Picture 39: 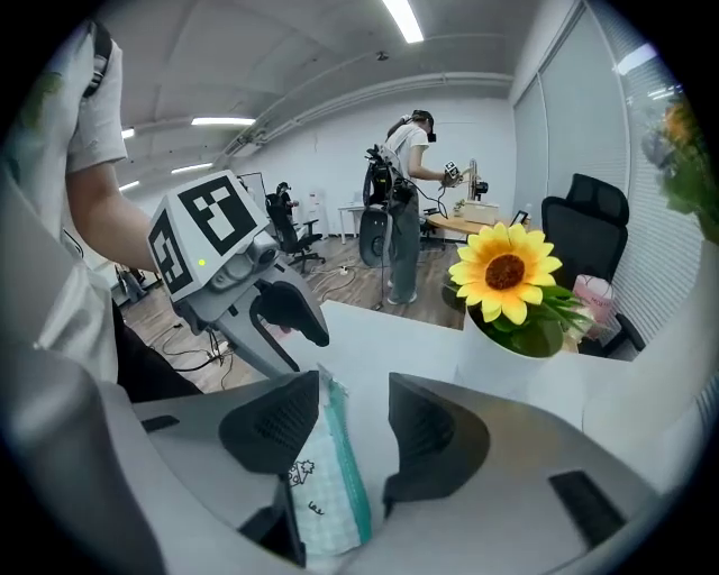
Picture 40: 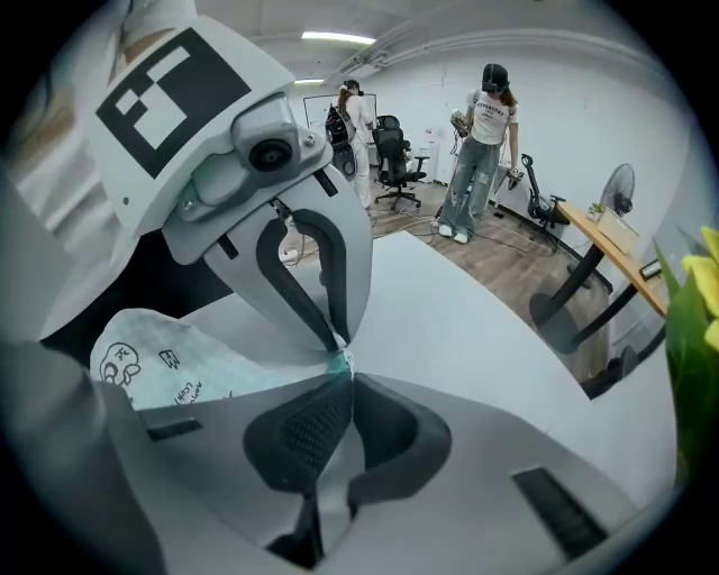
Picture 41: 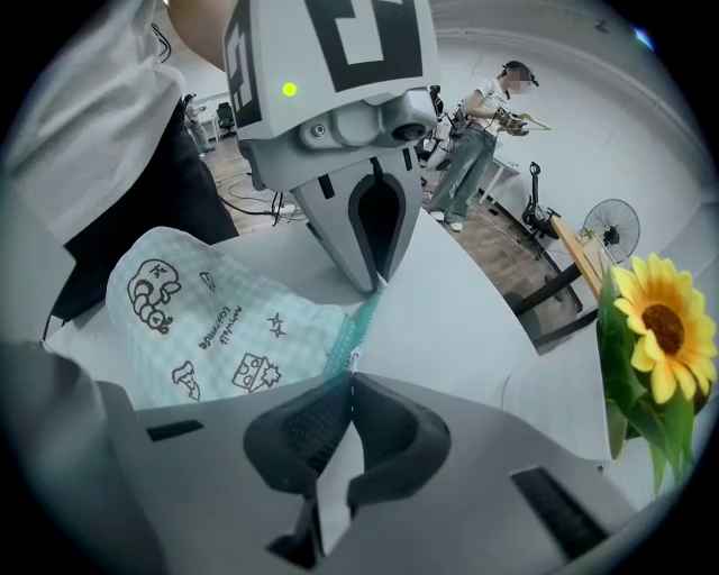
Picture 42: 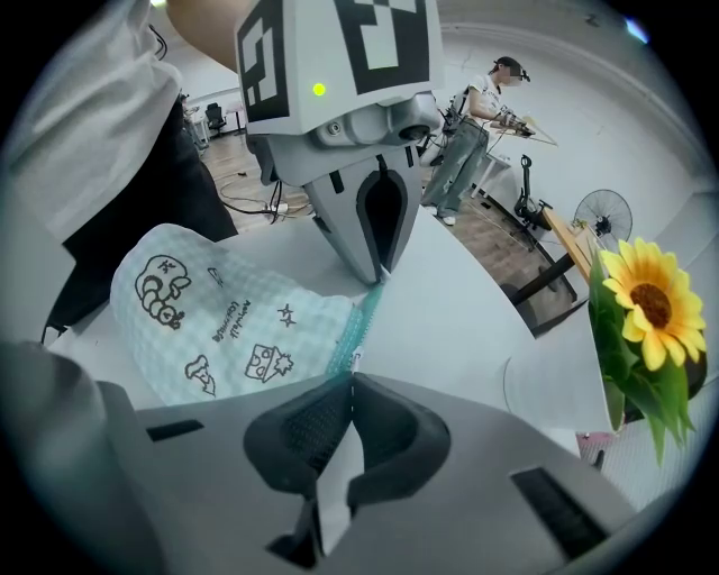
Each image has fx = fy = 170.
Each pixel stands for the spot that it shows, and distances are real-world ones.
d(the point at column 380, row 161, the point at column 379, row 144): 13 millimetres.
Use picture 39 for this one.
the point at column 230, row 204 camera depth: 106 millimetres.
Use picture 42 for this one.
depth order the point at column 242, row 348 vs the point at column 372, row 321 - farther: The point at column 372, row 321.
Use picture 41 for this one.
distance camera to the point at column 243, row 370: 87 millimetres.
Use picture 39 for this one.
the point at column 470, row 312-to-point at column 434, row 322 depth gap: 1130 millimetres.
